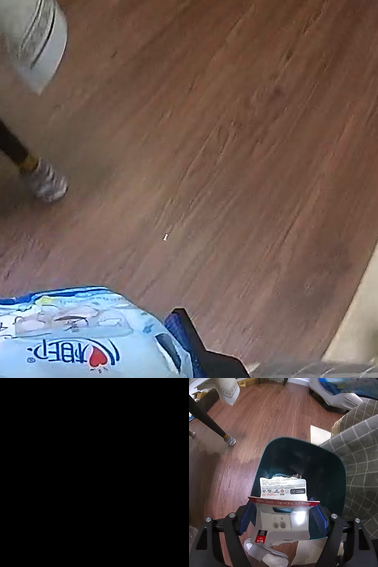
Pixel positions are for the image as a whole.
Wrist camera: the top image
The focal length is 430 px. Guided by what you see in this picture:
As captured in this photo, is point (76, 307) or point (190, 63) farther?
point (190, 63)

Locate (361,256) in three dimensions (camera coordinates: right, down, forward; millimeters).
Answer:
(267, 96, 610)

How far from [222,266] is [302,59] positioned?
46.0cm

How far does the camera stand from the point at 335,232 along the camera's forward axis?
0.631 meters

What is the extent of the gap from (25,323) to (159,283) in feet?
1.665

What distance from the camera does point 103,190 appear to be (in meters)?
0.683

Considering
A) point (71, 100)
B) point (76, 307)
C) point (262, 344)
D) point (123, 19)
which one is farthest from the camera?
point (123, 19)

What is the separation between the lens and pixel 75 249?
0.629 metres

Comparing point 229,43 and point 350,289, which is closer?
point 350,289

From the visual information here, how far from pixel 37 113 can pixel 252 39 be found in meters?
0.465

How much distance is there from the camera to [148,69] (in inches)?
32.28

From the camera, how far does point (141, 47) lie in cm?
85.8

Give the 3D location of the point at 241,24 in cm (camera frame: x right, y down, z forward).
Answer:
(12.9, -35.2, 88.3)

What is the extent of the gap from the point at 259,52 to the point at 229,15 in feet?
0.438

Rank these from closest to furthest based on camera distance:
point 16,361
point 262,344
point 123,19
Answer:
point 16,361 → point 262,344 → point 123,19

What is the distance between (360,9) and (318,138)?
43.8 centimetres

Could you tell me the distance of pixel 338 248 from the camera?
0.618 m

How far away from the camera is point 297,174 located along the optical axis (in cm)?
68.5

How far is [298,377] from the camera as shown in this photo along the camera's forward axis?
0.262 meters

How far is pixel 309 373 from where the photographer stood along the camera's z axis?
253 mm

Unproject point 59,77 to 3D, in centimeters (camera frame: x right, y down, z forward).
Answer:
(-25.6, -22.9, 82.5)

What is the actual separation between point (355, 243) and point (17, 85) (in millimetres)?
705

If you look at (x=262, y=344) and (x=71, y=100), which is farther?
(x=71, y=100)
